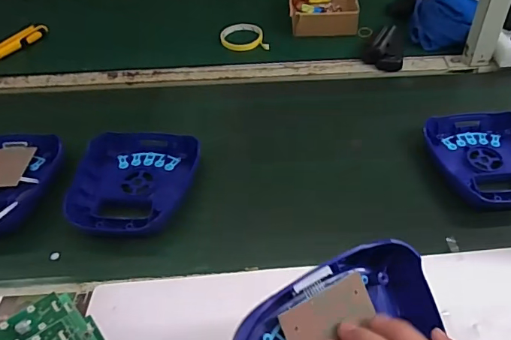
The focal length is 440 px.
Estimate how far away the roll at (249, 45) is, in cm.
91.9
